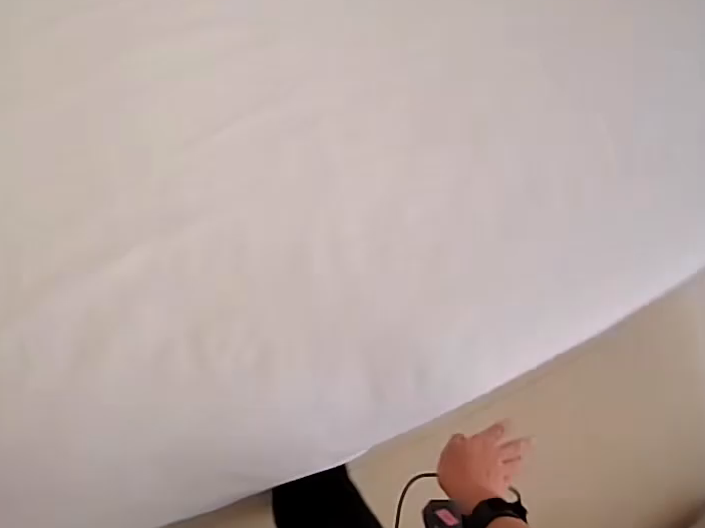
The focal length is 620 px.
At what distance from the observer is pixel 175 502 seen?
26.17 inches

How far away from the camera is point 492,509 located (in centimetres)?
54.1

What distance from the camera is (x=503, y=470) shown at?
68.7 cm

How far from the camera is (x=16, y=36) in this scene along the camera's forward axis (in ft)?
2.41

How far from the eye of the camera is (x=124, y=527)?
2.105 ft

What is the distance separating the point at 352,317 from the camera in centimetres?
76.4

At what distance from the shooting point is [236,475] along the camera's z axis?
703 millimetres

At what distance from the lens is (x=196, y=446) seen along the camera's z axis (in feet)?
2.24

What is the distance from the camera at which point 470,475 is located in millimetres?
647

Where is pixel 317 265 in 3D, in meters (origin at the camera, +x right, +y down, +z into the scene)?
(-0.042, 0.002, 0.746)
